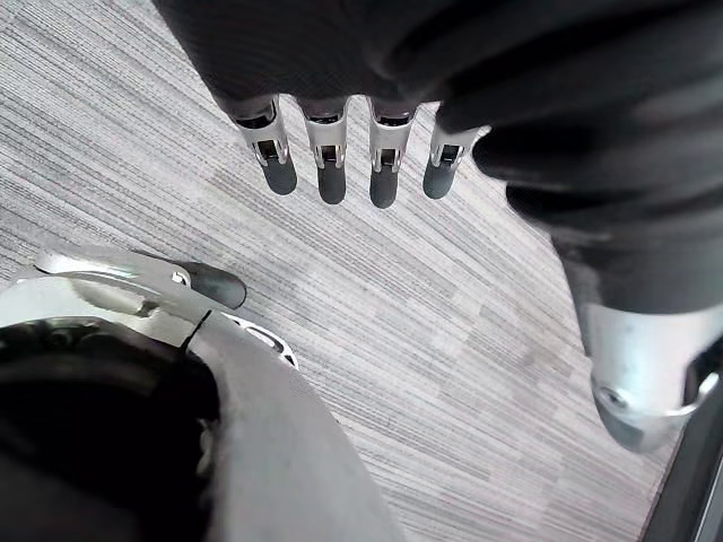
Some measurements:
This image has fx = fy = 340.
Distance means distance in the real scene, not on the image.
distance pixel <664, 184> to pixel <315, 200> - 57 centimetres.
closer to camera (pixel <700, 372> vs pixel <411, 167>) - Pixel <700, 372>.
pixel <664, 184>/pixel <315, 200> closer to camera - Pixel <664, 184>.
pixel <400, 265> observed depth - 65 centimetres.
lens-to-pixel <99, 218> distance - 49 centimetres.
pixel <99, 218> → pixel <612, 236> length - 61 centimetres.
